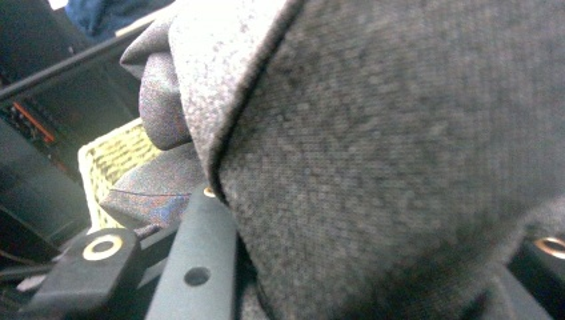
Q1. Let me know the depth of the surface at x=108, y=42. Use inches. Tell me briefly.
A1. The depth of the surface at x=108, y=42 is 27.5 in.

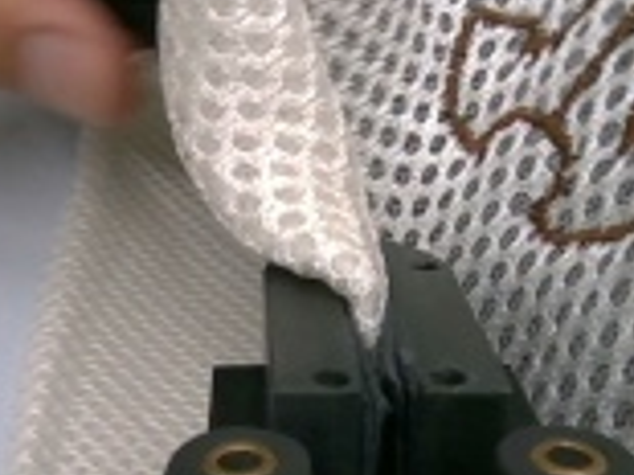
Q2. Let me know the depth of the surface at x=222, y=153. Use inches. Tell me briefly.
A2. The depth of the surface at x=222, y=153 is 3.8 in.

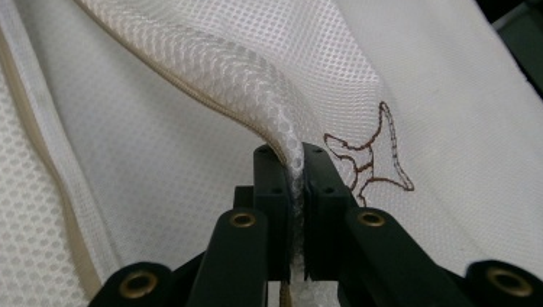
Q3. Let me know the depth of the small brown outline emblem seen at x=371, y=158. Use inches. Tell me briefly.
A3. The depth of the small brown outline emblem seen at x=371, y=158 is 8.3 in.

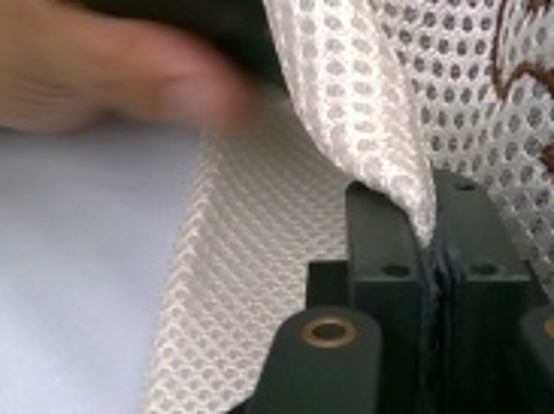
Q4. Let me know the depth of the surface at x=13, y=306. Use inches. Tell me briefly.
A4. The depth of the surface at x=13, y=306 is 8.5 in.

